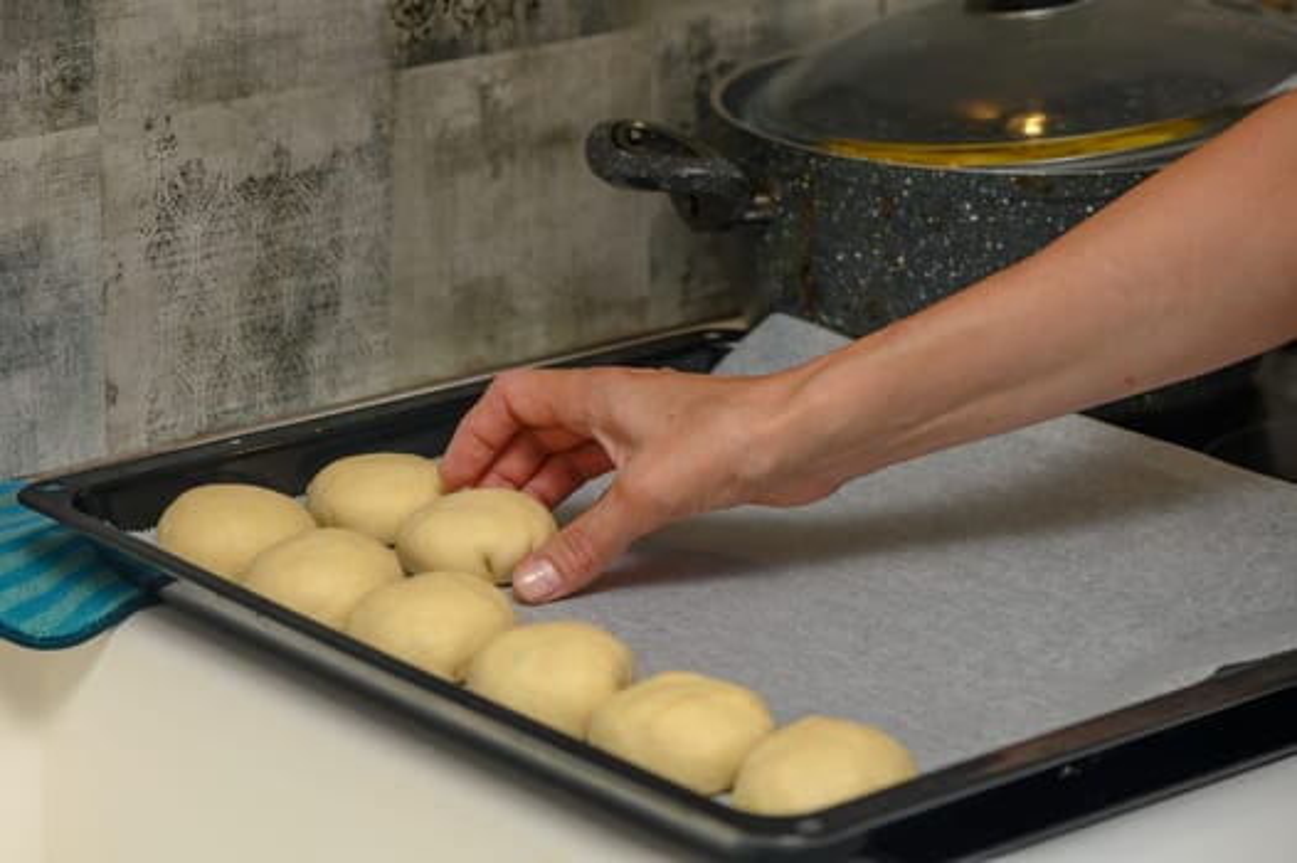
### Which one is less deep in the scene, the raw bun at pixel 819,768 or the pot side handle?
The raw bun.

### What's the biggest dimension of the raw bun at pixel 819,768?
0.2 ft.

### Give me the depth of the dough ball at pixel 684,728.
4.7 ft.

